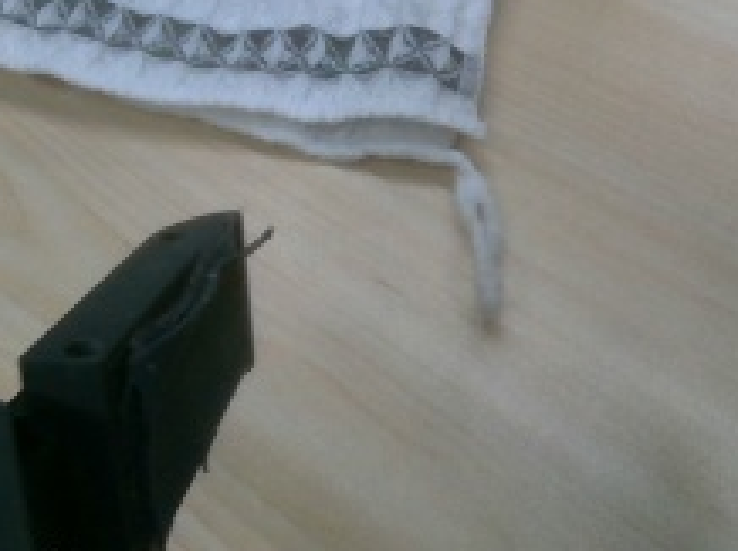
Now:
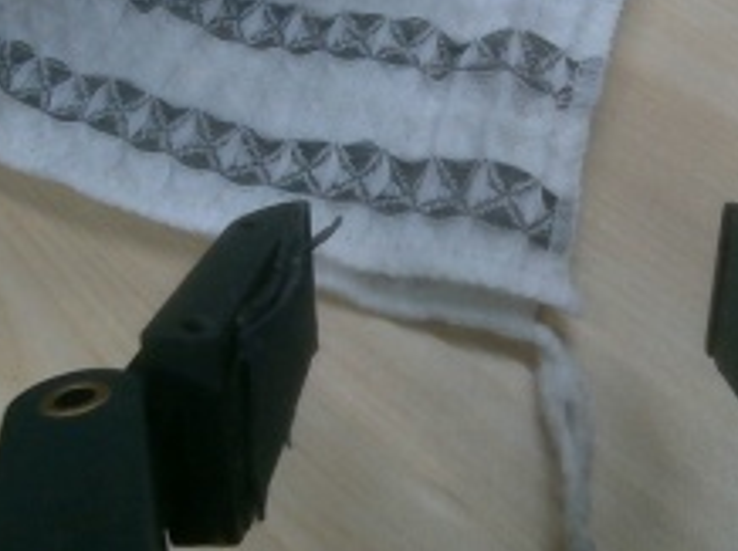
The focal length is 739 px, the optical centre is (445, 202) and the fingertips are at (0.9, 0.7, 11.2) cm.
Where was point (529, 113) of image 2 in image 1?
out of view
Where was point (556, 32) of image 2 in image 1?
out of view
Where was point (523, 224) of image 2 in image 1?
[433, 69]
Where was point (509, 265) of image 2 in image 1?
[423, 99]
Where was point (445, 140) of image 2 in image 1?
[370, 19]
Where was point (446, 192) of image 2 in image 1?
[372, 57]
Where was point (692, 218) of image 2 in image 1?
[583, 71]
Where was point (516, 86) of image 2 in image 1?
out of view
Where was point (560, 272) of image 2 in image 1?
[468, 109]
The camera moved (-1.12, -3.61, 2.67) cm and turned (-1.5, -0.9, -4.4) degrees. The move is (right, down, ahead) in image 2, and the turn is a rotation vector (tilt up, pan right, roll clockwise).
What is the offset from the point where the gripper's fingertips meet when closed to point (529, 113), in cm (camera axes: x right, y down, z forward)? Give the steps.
Match in image 1: out of view, so can't triangulate
Depth: about 14.6 cm
Right of the camera = (x - centre x) * depth / focal length = (529 - 445) * 14.6 / 739 = 1.7 cm
Down from the camera = (y - centre y) * depth / focal length = (113 - 202) * 14.6 / 739 = -1.8 cm
From the fingertips = (right, down, depth) - fingertips = (1.7, -1.8, 14.6) - (0.9, 0.7, 11.2) = (0.8, -2.5, 3.4) cm
Would closing now pinch that exact spot? no
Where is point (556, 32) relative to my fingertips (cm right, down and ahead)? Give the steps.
Match in image 1: out of view, so can't triangulate
Depth: about 15.9 cm
Right of the camera = (x - centre x) * depth / focal length = (556 - 445) * 15.9 / 739 = 2.4 cm
Down from the camera = (y - centre y) * depth / focal length = (32 - 202) * 15.9 / 739 = -3.7 cm
From the fingertips = (right, down, depth) - fingertips = (2.4, -3.7, 15.9) - (0.9, 0.7, 11.2) = (1.5, -4.4, 4.7) cm
Would closing now pinch that exact spot? no
